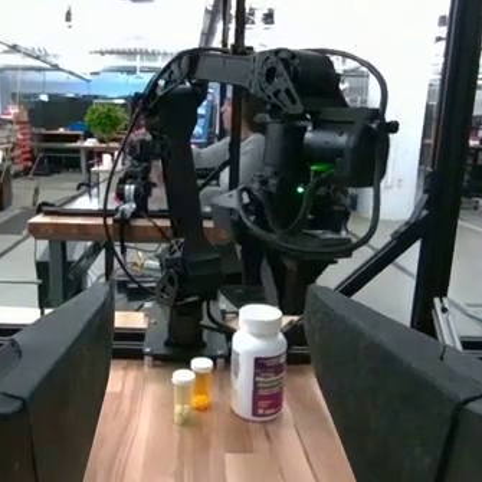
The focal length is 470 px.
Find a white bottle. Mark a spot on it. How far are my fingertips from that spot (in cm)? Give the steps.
Where the fingertips would meet: pixel (218, 308), depth ≈ 11.0 cm
White bottle: pixel (261, 344), depth ≈ 52.6 cm
Forward = object depth − fingertip depth = 52.6 − 11.0 = 41.6 cm
Right of the fingertips ≈ 8.6 cm
Down from the fingertips ≈ 11.4 cm
Distance = √(forward² + right² + down²) = √(41.6² + 8.6² + 11.4²) = 44.0 cm
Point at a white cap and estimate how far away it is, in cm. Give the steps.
Location: (261, 315)
Edges: (239, 320), (281, 320)
Span in pixels = 281 − 239 = 42 px
Real span ≈ 4.7 cm
Depth = focal length × real span / span in pixels = 470 × 4.7 / 42 = 52.6 cm
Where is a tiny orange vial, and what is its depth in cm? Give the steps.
Location: (203, 366)
Edges: (201, 357), (201, 410)
Span in pixels = 410 − 357 = 53 px
Real span ≈ 6.6 cm
Depth = focal length × real span / span in pixels = 470 × 6.6 / 53 = 58.5 cm
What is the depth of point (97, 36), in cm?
496.5
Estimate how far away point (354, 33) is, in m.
4.19
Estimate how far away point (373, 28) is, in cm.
405.8
